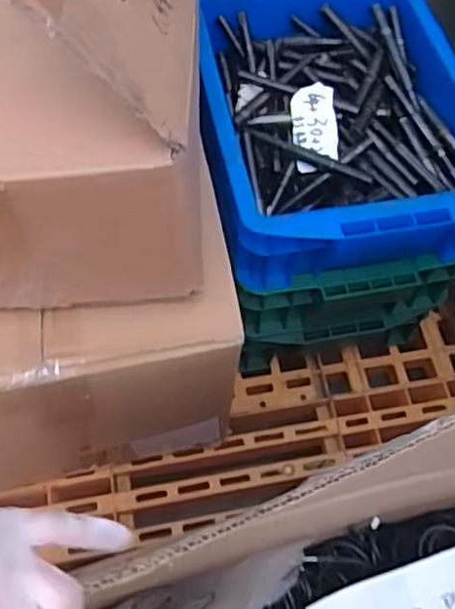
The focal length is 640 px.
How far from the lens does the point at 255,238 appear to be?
1.915 feet

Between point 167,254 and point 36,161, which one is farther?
point 167,254

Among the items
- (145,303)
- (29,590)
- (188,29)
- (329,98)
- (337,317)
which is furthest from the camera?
(337,317)

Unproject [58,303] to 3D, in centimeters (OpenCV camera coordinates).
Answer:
(-13.9, -0.1, 53.6)

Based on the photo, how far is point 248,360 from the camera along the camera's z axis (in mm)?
849

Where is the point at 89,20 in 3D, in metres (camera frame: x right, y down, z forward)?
(-0.075, -0.154, 0.343)

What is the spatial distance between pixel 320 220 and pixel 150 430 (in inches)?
11.79

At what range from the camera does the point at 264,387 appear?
0.874 meters

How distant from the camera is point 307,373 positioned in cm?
88.3

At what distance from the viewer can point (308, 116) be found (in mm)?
656

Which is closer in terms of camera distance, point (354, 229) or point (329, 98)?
point (354, 229)

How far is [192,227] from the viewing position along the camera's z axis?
46.6 cm

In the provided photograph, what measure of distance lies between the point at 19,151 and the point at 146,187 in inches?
3.29

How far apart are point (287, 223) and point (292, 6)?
35.4 cm

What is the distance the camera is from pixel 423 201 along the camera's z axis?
58.3 cm

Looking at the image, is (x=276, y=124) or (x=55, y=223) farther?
(x=276, y=124)

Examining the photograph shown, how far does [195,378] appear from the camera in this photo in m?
0.586

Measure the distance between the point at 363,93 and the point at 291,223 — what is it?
220 millimetres

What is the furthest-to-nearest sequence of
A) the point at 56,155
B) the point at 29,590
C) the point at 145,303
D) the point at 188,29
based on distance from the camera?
1. the point at 145,303
2. the point at 188,29
3. the point at 56,155
4. the point at 29,590

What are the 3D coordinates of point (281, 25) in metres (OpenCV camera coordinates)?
(0.067, -0.346, 0.780)

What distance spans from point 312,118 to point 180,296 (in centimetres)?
25.1

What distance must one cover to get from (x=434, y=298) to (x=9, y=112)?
1.815ft

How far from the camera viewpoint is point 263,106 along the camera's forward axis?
2.197 feet
